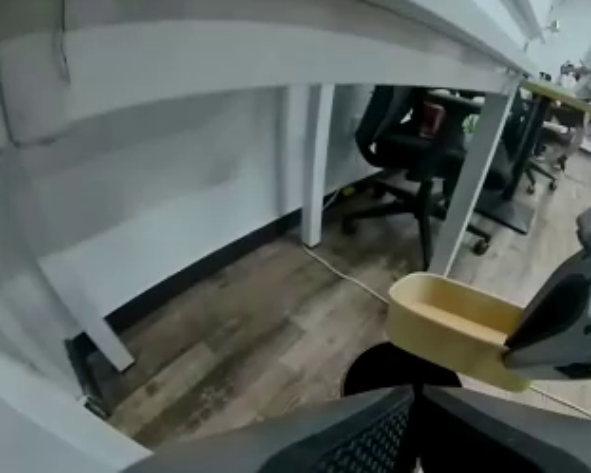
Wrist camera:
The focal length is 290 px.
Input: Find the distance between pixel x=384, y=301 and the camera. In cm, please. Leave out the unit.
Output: 91.4
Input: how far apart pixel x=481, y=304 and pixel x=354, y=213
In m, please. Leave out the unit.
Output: 0.911
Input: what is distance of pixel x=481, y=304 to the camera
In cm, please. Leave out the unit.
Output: 28.0
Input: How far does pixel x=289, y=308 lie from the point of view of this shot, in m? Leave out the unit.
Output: 0.910
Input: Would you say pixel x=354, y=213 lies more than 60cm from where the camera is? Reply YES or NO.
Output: YES
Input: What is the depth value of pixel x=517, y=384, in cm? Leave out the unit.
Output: 16.9
